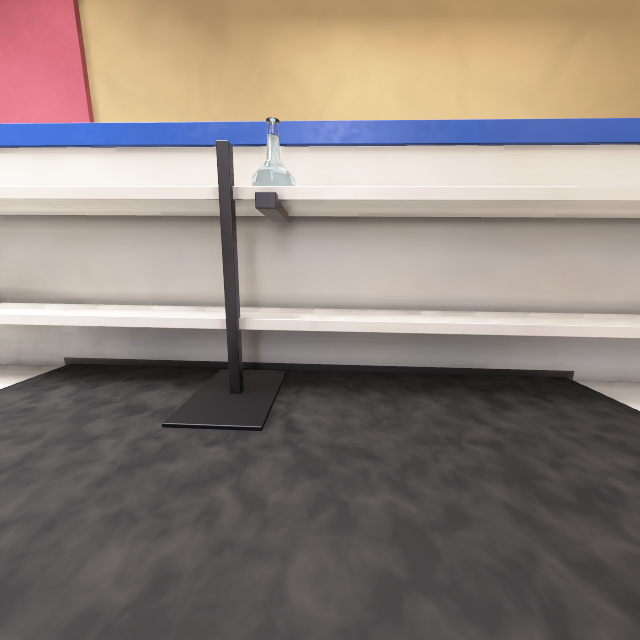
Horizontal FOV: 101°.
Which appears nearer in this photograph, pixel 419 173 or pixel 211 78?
pixel 419 173

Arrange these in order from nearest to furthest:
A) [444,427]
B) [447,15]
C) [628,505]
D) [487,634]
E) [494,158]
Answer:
[487,634], [628,505], [444,427], [494,158], [447,15]

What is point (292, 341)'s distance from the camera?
0.730 m

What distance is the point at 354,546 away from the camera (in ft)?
0.890

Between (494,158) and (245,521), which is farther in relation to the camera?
(494,158)

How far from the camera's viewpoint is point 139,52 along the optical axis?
1.364m

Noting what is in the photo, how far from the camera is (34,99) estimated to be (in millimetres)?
1399

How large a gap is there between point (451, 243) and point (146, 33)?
188.7cm

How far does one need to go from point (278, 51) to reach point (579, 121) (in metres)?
1.422

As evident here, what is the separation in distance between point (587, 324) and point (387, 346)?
1.348 feet

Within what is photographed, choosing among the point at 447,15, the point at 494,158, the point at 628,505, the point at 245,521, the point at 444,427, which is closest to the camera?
the point at 245,521

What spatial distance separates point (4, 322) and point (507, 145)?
1210mm

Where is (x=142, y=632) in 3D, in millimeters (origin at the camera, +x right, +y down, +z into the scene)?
(-138, 244, 206)

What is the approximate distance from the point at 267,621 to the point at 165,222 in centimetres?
77.2

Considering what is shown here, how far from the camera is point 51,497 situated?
0.324 metres

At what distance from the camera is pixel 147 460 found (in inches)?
15.27

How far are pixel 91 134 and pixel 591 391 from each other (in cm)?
135.7

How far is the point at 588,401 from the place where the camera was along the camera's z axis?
58.2 centimetres

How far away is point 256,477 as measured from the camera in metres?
0.359

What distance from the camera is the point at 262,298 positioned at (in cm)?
71.0

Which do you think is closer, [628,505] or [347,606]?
[347,606]

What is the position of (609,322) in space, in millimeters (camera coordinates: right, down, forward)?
(620, 5, 564)

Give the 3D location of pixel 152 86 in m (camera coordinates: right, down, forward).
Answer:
(-0.884, -1.232, 1.391)
